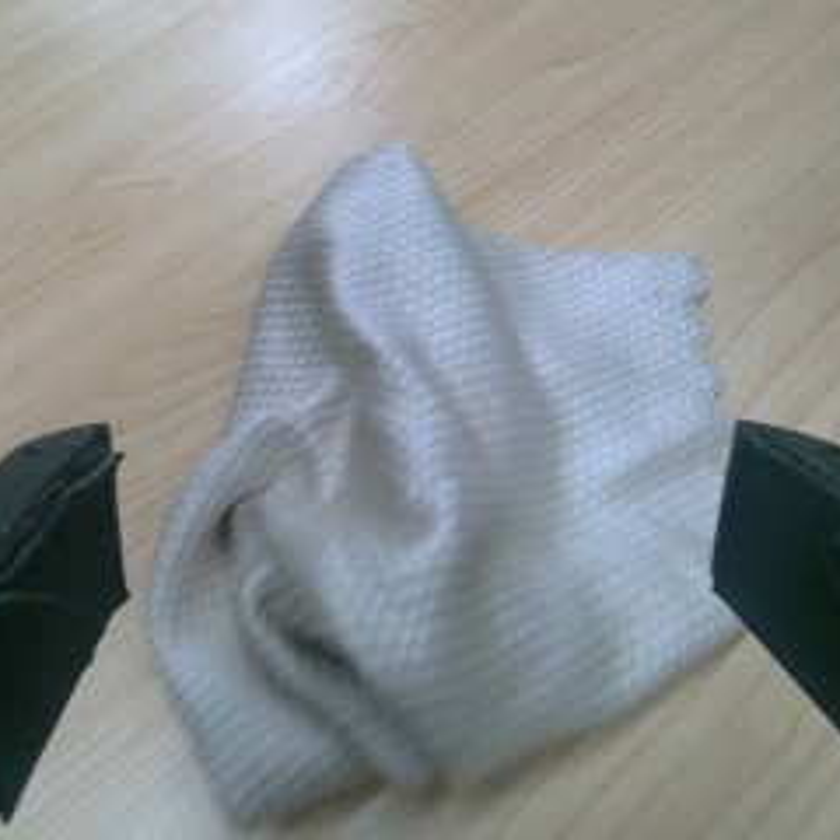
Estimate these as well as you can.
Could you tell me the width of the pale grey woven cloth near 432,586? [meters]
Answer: 0.126
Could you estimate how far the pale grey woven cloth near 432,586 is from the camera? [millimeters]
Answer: 142
